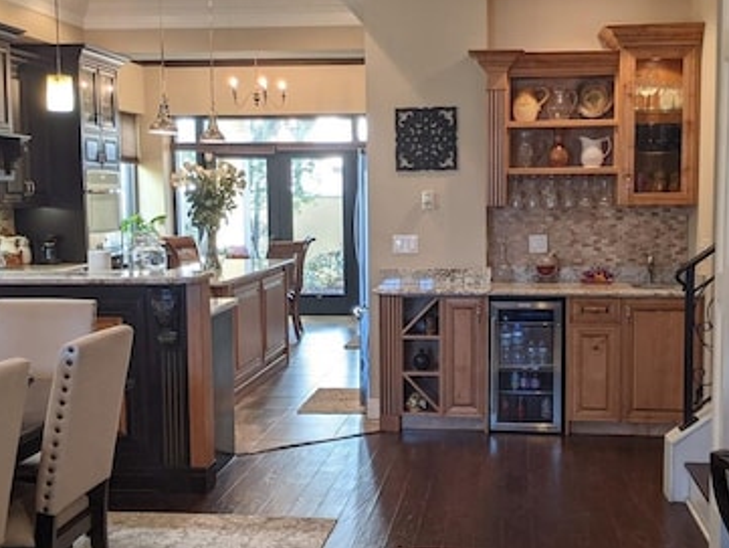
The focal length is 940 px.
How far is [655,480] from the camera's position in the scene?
5.00m

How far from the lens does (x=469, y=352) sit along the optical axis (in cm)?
607

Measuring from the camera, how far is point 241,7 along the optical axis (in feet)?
28.2

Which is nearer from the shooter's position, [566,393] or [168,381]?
[168,381]

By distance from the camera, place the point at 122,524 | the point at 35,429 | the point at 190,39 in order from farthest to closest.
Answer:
the point at 190,39 > the point at 122,524 > the point at 35,429

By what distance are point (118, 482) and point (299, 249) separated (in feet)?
16.2

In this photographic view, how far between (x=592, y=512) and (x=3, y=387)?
296 cm

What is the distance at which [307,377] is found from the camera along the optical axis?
25.9 ft

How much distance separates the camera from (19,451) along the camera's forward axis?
10.4ft

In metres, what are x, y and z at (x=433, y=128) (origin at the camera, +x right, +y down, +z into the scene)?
(0.47, -0.98, 6.32)

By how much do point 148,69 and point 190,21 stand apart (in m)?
1.80

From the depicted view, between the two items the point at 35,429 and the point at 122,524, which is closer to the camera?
the point at 35,429

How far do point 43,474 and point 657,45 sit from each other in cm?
465

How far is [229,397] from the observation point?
18.0 feet

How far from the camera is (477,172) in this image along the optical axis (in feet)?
20.7

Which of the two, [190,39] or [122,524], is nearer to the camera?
[122,524]

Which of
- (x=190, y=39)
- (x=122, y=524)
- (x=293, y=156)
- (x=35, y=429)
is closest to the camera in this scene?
(x=35, y=429)

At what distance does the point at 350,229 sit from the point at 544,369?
579cm

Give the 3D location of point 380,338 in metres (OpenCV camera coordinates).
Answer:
(0.11, 0.43, 6.15)

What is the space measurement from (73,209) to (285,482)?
400 centimetres

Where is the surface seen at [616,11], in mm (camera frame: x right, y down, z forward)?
(1741, -1809, 6407)

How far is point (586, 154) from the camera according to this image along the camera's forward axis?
249 inches

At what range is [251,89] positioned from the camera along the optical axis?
10.7 meters
